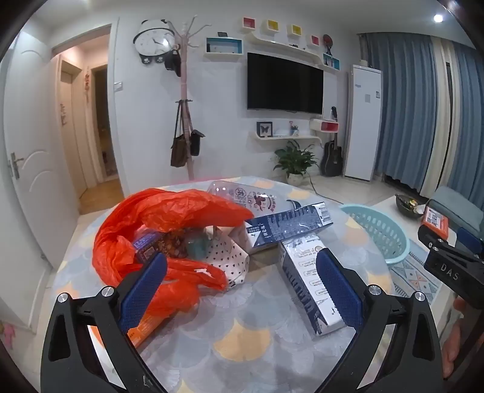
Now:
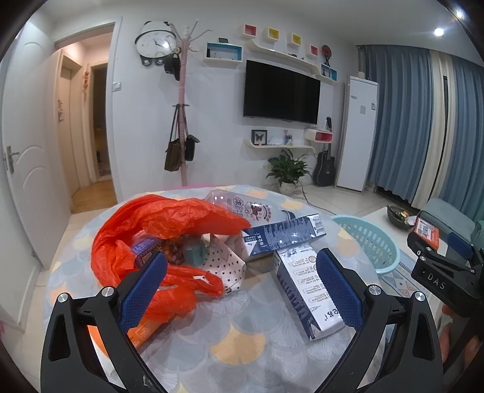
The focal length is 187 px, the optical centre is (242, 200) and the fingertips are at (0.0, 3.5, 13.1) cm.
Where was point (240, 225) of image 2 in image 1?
[242, 216]
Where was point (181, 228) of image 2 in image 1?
[180, 220]
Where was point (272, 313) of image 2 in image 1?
[277, 307]
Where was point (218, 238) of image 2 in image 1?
[221, 230]
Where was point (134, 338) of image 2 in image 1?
[135, 335]
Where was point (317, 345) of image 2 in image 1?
[324, 341]
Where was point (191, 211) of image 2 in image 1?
[190, 203]
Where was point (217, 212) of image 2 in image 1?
[217, 203]
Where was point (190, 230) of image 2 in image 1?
[190, 222]
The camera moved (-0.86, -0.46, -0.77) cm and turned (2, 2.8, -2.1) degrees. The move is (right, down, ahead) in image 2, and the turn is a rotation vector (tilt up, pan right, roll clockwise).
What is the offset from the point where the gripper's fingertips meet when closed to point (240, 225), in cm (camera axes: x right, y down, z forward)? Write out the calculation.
Match in image 1: (242, 216)
Lens distortion: small
With the camera's turn undone = (242, 216) rotated by (-2, -2.8, 2.1) degrees = (232, 222)
Parallax in x = 232 − 240 = -8 px, too small to triangulate
Depth ≈ 22.9 cm
Right of the camera = (x − centre x) × depth / focal length = (240 − 242) × 22.9 / 187 = -0.2 cm
Down from the camera = (y − centre y) × depth / focal length = (225 − 200) × 22.9 / 187 = 3.1 cm
Offset = (right, down, depth) − fingertips = (-0.2, 3.1, 22.9) − (0.0, 3.5, 13.1) = (-0.2, -0.4, 9.8) cm
Between the fingers? no
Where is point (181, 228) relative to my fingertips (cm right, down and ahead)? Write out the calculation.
Match in image 1: (180, 220)
Lens distortion: small
With the camera's turn undone = (180, 220) rotated by (-2, -2.8, 2.1) degrees = (169, 225)
Parallax in x = 169 − 181 = -12 px
Pixels from centre = 169 − 242 = -73 px
Depth = (focal length × move right − pixels from centre × move ahead) / parallax = (187 × (-0.86) − (-73) × (-0.77)) / (-12) = (-160.82 − 56.21) / (-12) = -217.03 / (-12) = 18.1 cm
Right of the camera ≈ -6.2 cm
Down from the camera ≈ 2.8 cm
Offset = (right, down, depth) − fingertips = (-6.2, 2.8, 18.1) − (0.0, 3.5, 13.1) = (-6.2, -0.7, 5.0) cm
Between the fingers? no
